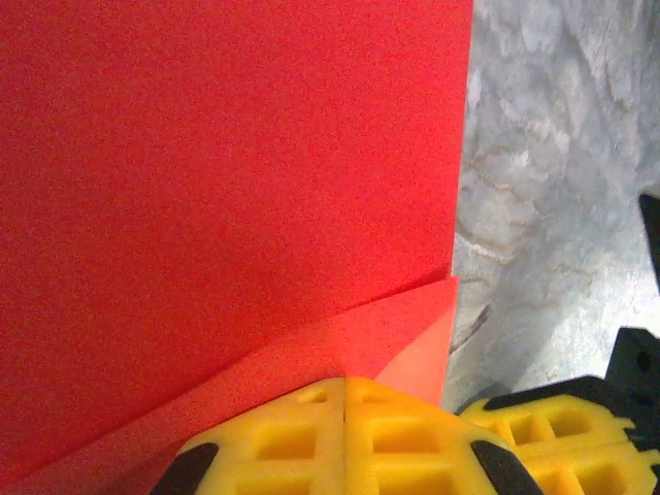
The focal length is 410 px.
Input: Which is the more distant of pixel (426,407) and pixel (564,363)?
Output: pixel (564,363)
Input: In terms of distance to the camera, which is greater: pixel (385,390) or pixel (532,348)?
Output: pixel (532,348)
Input: What's the depth to pixel (217,104)? Give it in mm. A rough figure will do. Number only.
Output: 61
Input: What is the distance between the camera and pixel (154,462)? Give it in mm. A rough figure will do. Number only.
Output: 66
Input: Say the depth of pixel (397,125). Give it in mm. A rough figure will do. Number only.
Output: 84
Input: How far is it from pixel (532,348) over to pixel (217,104)? Give it in mm. A rough figure will do. Number only.
Output: 158
Input: Any idea how far pixel (397,125) is from pixel (426,407)? Give it in mm. A rough figure will do. Number only.
Output: 56
